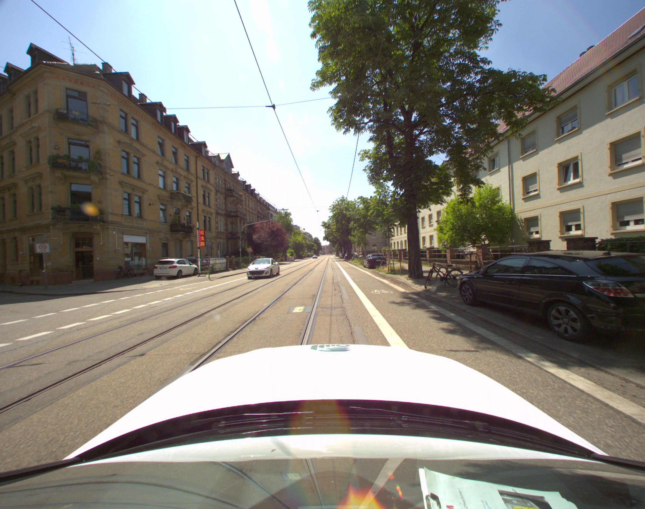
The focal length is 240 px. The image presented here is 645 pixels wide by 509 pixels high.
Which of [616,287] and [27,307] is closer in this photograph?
[616,287]

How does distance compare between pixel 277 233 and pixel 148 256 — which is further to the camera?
pixel 277 233

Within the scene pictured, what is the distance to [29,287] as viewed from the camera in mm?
15456

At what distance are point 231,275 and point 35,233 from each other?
14755 mm

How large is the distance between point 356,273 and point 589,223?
13421 millimetres

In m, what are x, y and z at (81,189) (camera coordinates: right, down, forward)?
(-21.73, -5.54, 21.35)

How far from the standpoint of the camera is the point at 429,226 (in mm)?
34872

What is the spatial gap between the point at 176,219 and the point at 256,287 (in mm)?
21102

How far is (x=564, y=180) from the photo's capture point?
14.9m

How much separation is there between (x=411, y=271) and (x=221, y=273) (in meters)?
17.1

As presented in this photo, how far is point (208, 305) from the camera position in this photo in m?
7.32

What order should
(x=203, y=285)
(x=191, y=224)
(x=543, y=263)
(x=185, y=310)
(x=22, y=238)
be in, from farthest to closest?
(x=191, y=224)
(x=22, y=238)
(x=203, y=285)
(x=185, y=310)
(x=543, y=263)

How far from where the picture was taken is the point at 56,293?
1279cm

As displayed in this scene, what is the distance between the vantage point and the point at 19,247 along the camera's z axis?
1981 centimetres

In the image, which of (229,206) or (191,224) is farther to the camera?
(229,206)

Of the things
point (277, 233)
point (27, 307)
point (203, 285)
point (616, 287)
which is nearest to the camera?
point (616, 287)

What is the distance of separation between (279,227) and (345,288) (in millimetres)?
39430

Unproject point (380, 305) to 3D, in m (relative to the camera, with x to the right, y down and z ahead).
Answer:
(1.45, 1.41, 6.57)

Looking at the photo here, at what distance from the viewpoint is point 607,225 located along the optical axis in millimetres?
12539

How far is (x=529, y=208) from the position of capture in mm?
17381

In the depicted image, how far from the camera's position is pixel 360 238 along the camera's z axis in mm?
31840

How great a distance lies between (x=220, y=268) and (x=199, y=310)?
20289 millimetres

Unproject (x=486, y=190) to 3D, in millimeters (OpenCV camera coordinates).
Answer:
(11948, -4620, 18069)
